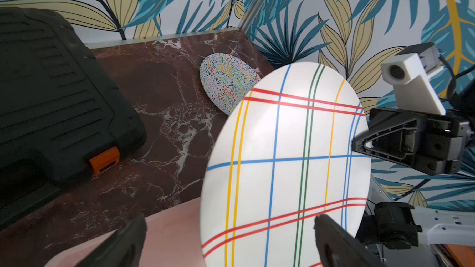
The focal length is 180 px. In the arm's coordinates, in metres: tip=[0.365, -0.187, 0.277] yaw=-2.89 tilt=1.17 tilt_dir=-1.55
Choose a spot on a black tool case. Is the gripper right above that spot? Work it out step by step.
Black tool case: pixel (60, 125)
Spot straight below the gripper: (150, 248)
Offset right in the image: about -0.156 m
Offset up in the image: about 0.120 m
Image right, in the arm's axes = (cos(yaw), sin(yaw)) = (cos(-2.89), sin(-2.89)) = (-0.969, -0.249)
Image up, in the arm's axes = (-sin(yaw), cos(yaw)) = (0.249, -0.969)
Move = offset right * image right + offset up * image up = -0.156 * (-0.969, -0.249) + 0.120 * (0.249, -0.969) = (0.181, -0.077) m
Target = tip + move = (0.365, -0.187) + (0.181, -0.077) = (0.546, -0.264) m
Length of the move = sqrt(0.181^2 + (-0.077)^2) = 0.197 m
Lined up (within 0.02 m)? 0.197 >= 0.02, so no
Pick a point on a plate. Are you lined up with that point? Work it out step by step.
Plate: pixel (286, 172)
Spot straight below the gripper: (150, 248)
Offset right in the image: about 0.085 m
Offset up in the image: about 0.054 m
Image right, in the arm's axes = (cos(yaw), sin(yaw)) = (cos(-2.89), sin(-2.89)) = (-0.969, -0.249)
Image up, in the arm's axes = (-sin(yaw), cos(yaw)) = (0.249, -0.969)
Move = offset right * image right + offset up * image up = 0.085 * (-0.969, -0.249) + 0.054 * (0.249, -0.969) = (-0.069, -0.073) m
Target = tip + move = (0.365, -0.187) + (-0.069, -0.073) = (0.296, -0.260) m
Length of the move = sqrt((-0.069)^2 + (-0.073)^2) = 0.100 m
Lined up (within 0.02 m)? 0.100 >= 0.02, so no
